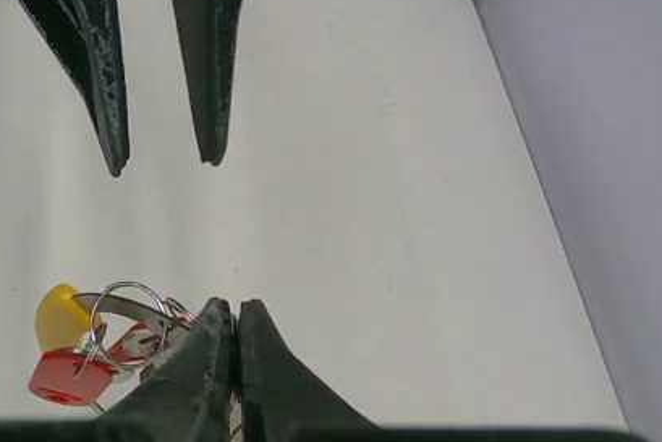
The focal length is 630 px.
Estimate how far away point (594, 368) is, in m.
0.655
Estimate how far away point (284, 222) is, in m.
0.530
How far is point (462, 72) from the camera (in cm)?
79.2
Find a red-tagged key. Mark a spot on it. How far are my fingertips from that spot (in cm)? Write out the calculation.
Where the fingertips would meet: at (237, 314), depth ≈ 14.9 cm
Red-tagged key: at (55, 381), depth ≈ 18.3 cm
Ahead = object depth − fingertip depth = 18.3 − 14.9 = 3.4 cm
Right of the fingertips ≈ -5.3 cm
Down from the fingertips ≈ 2.4 cm
Total distance = √(ahead² + right² + down²) = √(3.4² + (-5.3)² + 2.4²) = 6.7 cm
